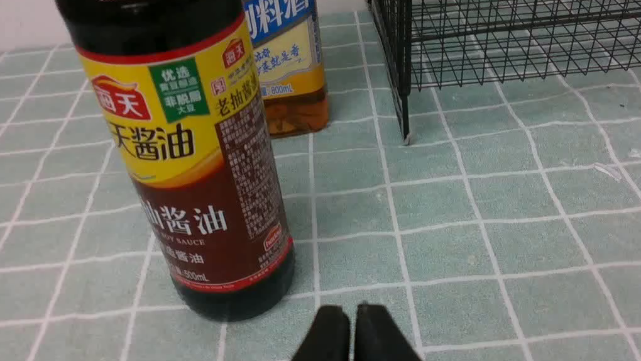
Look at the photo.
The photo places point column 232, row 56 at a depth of 204 mm.
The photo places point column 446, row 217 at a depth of 330 mm.
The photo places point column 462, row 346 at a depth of 263 mm.
